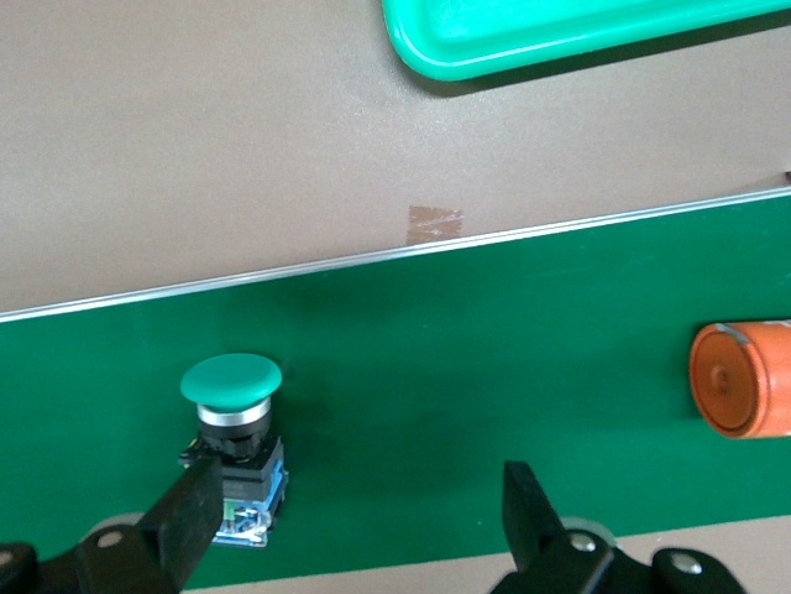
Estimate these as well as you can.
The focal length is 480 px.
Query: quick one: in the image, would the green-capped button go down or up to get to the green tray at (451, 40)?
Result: Up
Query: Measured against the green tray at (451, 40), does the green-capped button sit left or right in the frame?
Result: Left
